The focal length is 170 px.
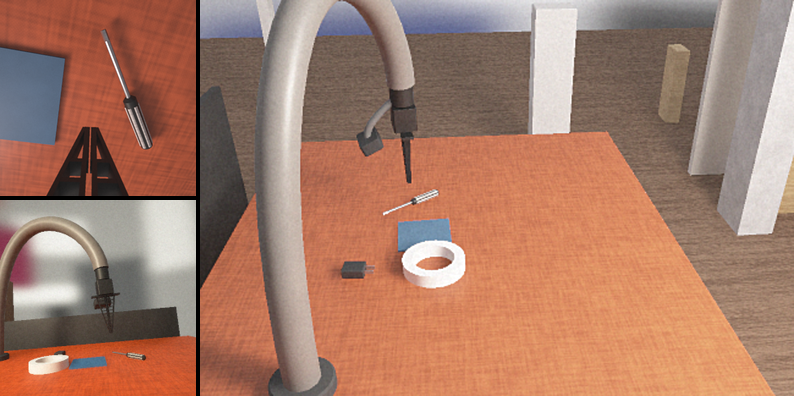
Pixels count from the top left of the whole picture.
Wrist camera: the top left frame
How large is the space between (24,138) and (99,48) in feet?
0.428

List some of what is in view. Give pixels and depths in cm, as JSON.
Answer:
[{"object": "tile", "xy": [10, 93], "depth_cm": 16.9}, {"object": "screwdriver", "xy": [130, 101], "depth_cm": 17.2}]

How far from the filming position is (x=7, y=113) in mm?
177

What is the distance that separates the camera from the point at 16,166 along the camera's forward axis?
0.694 feet

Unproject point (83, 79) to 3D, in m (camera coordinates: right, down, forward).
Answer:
(-0.015, -0.019, 0.173)

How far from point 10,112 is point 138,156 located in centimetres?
16.3

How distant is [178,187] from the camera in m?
0.250

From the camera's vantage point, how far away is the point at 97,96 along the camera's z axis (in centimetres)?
18.2

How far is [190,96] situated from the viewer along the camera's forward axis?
0.192 meters

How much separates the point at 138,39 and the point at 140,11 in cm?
2.3

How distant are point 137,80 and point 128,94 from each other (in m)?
0.019

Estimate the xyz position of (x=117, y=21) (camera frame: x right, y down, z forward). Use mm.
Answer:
(18, -70, 154)

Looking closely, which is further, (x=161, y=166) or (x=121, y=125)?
(x=161, y=166)

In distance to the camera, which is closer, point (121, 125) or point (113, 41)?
point (113, 41)

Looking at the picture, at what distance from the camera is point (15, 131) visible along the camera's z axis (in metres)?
0.187

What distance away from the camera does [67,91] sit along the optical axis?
0.177m

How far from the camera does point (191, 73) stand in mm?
180
